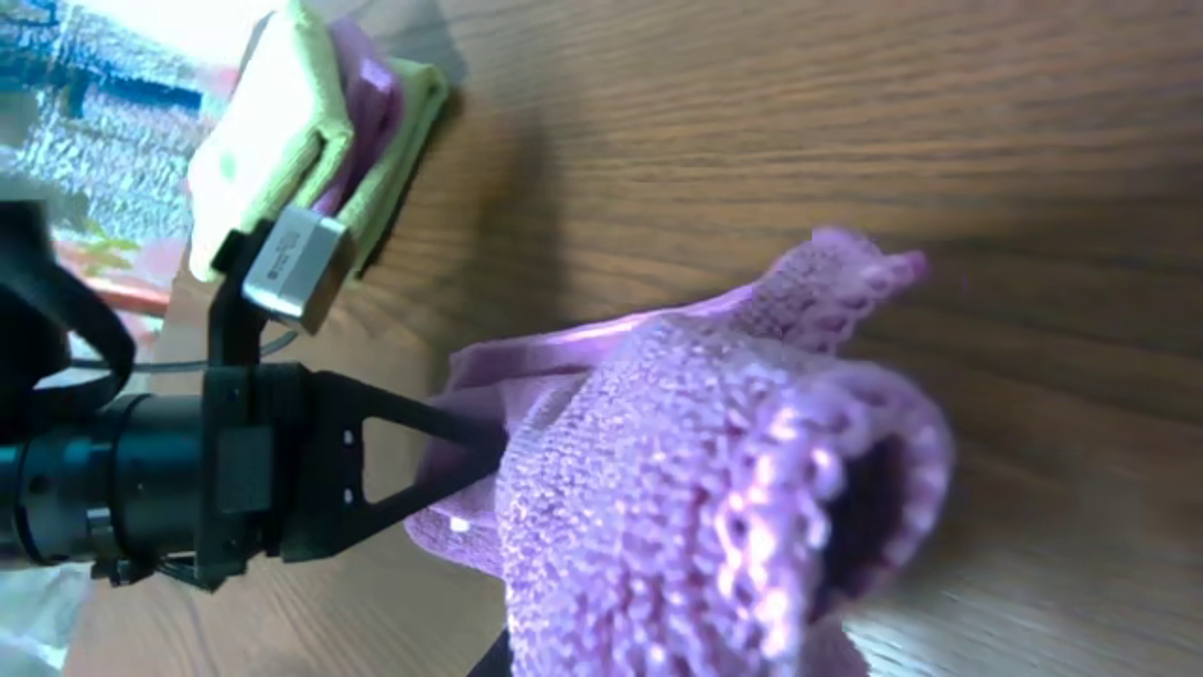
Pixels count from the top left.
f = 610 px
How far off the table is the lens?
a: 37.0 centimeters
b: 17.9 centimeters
b
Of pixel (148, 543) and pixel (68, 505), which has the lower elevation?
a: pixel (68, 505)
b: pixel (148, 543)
b
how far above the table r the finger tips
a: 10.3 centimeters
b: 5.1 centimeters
a
